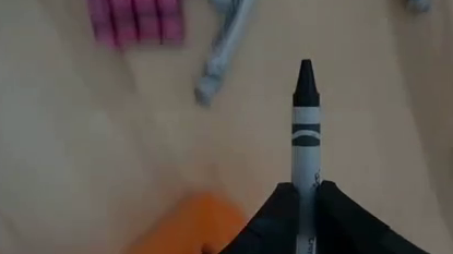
[INFO] the grey crayon near (306, 96) from gripper fingertips: 3.1 centimeters
[INFO] tool tip to the pink crayon near (141, 7) along axis: 5.0 centimeters
[INFO] left or right from the gripper to the pink crayon near (141, 7): left
[INFO] wrist image vertical delta from the gripper's centerline to the pink crayon near (141, 7): 5.4 centimeters up
